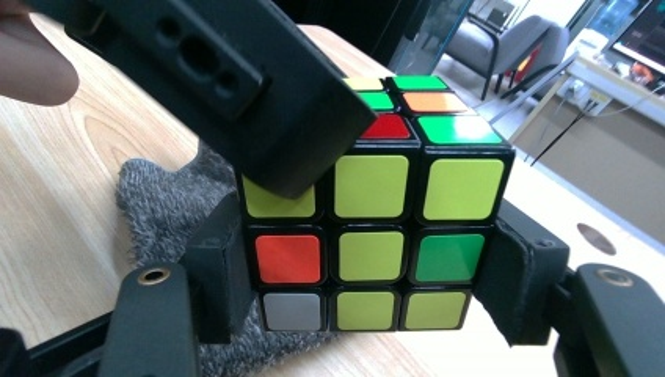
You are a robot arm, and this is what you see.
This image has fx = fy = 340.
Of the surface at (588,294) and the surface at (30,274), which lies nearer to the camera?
surface at (588,294)

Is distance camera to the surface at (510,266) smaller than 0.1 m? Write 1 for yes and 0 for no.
1

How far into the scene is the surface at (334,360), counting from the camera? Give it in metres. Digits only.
0.187

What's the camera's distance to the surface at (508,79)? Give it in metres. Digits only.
3.455

